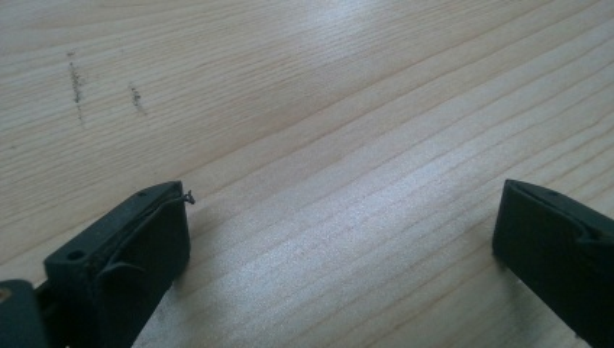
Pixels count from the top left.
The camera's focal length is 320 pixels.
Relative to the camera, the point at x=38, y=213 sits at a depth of 4.0 inches.
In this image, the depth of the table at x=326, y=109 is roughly 4.8 inches.
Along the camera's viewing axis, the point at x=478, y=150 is 4.5 inches out.
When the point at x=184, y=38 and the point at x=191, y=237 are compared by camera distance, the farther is the point at x=184, y=38.
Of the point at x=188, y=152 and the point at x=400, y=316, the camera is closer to the point at x=400, y=316.
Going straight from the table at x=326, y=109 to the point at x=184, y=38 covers 2.9 inches.
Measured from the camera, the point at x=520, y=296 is 3.6 inches away.
